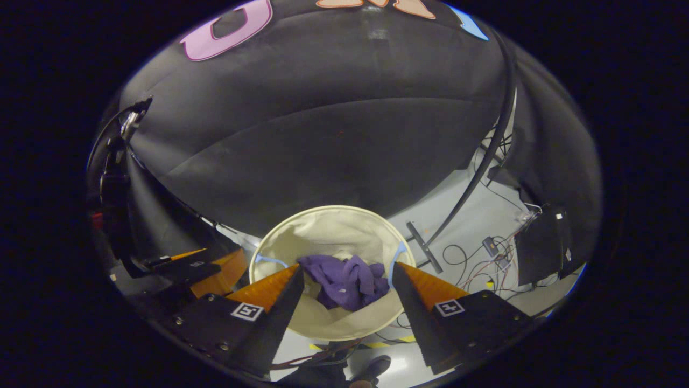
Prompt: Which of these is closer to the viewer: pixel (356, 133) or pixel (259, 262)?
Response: Pixel (259, 262).

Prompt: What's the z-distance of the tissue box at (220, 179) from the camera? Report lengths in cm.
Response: Can't see any tissue box.

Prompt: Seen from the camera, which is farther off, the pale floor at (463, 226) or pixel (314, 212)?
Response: The pale floor at (463, 226).

